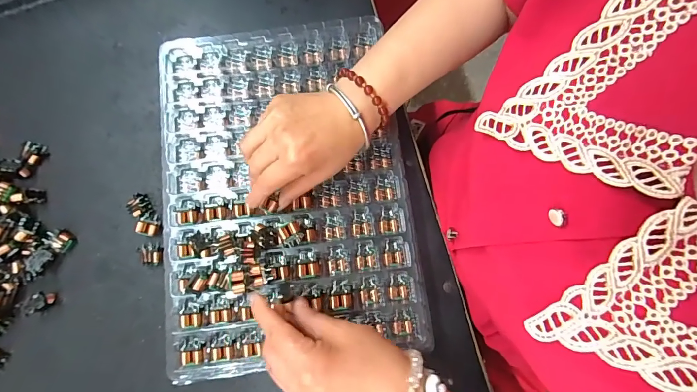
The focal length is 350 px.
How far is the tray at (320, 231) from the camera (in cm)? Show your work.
Opposite edges: (258, 31), (258, 372)
Actual size ≈ 33.7 cm
Apparent size = 372 - 31 = 341 px
Depth = focal length × actual size / apparent size = 350 × 33.7 / 341 = 34.6 cm
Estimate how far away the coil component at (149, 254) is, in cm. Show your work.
Opposite edges: (137, 251), (163, 251)
Actual size ≈ 2.6 cm
Apparent size = 163 - 137 = 26 px
Depth = focal length × actual size / apparent size = 350 × 2.6 / 26 = 35.0 cm
